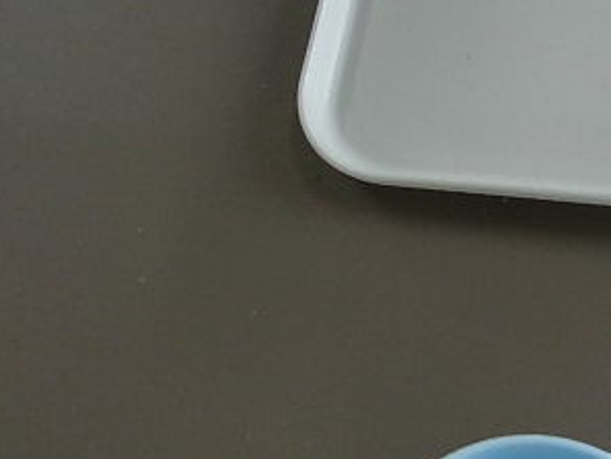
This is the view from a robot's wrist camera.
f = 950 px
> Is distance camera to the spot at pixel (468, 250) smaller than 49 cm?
Yes
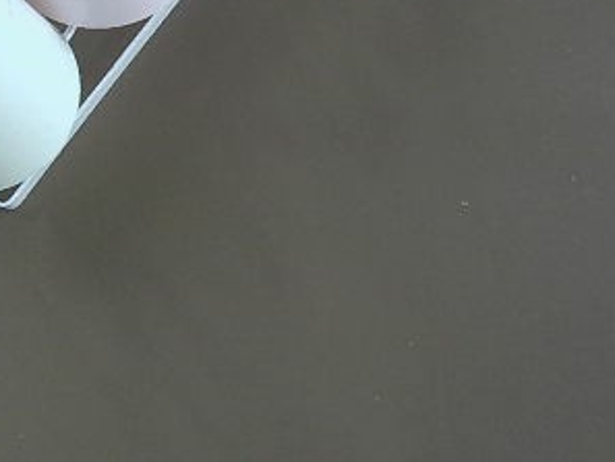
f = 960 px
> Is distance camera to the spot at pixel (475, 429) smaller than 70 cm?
Yes
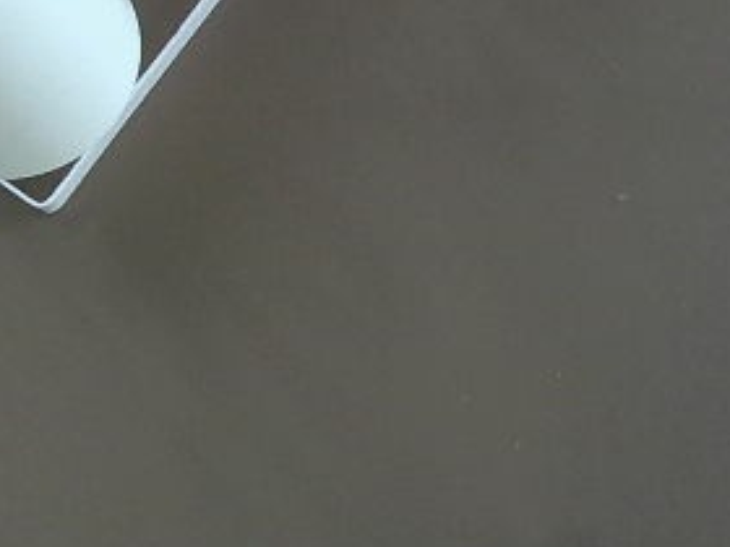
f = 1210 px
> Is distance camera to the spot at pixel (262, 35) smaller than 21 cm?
No
